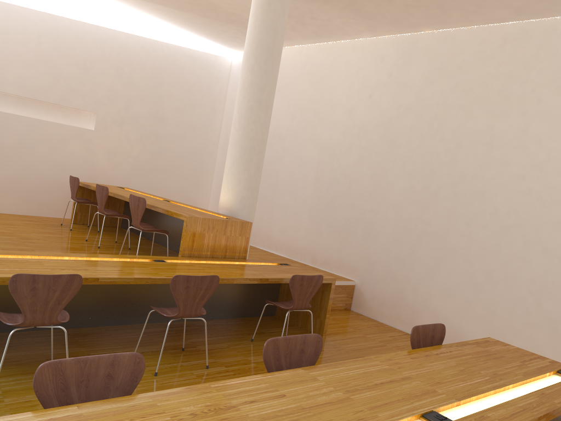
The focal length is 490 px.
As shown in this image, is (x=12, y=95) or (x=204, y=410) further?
(x=12, y=95)

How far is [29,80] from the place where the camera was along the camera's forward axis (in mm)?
6727

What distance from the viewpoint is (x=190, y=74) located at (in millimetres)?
8267

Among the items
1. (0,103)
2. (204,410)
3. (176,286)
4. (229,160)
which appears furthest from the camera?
(0,103)

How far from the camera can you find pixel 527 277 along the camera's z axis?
4589 millimetres

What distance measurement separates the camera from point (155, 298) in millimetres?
4323

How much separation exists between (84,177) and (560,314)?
21.1ft

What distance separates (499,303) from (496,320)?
17cm

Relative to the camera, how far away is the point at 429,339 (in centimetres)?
308

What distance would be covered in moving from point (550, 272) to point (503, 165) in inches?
44.2

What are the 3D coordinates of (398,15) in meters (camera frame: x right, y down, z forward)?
(1.31, -2.18, 5.41)

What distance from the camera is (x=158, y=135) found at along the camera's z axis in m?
8.06

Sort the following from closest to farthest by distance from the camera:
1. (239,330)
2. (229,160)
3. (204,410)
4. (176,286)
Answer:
(204,410), (176,286), (239,330), (229,160)

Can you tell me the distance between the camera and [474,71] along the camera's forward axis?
519 cm

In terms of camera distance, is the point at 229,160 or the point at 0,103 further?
the point at 0,103

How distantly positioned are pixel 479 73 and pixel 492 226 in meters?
1.63

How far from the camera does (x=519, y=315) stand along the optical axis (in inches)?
182

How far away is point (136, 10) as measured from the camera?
7.18m

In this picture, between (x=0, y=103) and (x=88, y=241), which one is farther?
(x=0, y=103)

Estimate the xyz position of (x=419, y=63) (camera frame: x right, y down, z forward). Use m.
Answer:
(1.64, -1.73, 5.72)

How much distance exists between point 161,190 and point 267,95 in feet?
11.7

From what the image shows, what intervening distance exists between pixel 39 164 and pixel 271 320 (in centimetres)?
427

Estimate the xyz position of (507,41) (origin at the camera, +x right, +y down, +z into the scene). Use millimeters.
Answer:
(2315, -1717, 4952)
